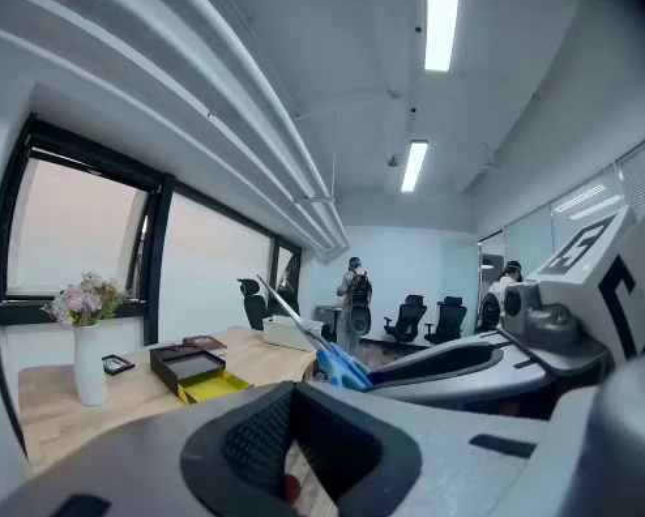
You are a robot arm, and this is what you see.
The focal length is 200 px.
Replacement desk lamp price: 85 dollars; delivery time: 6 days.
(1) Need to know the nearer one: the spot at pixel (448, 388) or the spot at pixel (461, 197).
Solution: spot at pixel (448, 388)
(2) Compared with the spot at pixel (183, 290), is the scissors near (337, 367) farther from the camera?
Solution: Nope.
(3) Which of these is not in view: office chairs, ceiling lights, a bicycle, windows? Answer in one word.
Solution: Bicycle
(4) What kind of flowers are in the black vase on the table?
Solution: The vase is white, with pink and pale flowers.
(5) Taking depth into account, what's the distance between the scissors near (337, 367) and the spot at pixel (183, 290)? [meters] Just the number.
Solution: 1.6
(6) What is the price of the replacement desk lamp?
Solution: The replacement desk lamp costs 85 dollars.
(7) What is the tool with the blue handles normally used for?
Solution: Cutting things such as paper.
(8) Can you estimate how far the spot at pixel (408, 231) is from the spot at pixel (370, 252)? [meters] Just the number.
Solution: 0.9
